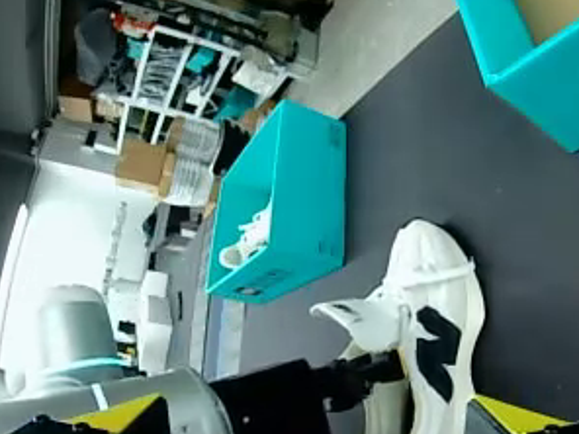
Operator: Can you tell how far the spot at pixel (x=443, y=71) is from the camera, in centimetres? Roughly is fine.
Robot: 56cm
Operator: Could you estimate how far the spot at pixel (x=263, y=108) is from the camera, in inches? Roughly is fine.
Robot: 158in
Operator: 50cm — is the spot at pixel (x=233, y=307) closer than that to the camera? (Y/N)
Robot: N
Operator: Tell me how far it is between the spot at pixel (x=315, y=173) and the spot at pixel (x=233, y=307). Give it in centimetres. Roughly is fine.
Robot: 63cm
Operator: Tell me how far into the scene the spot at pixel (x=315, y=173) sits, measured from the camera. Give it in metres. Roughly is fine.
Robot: 0.72m
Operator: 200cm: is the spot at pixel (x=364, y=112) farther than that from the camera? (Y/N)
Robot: N
